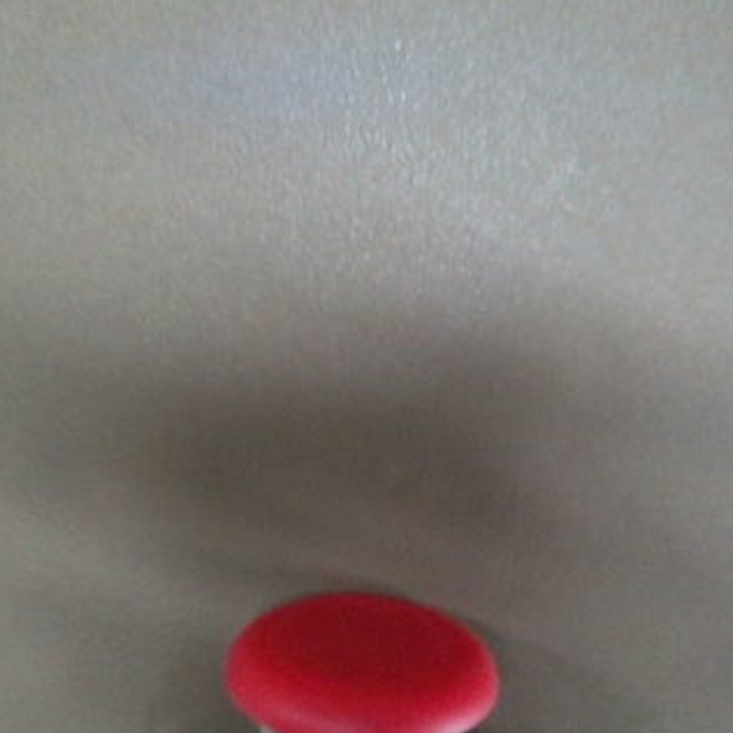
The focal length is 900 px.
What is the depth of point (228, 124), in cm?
12.9
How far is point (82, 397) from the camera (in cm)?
14.0
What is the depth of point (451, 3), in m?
0.124
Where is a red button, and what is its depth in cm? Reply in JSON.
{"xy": [365, 680], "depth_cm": 12.4}
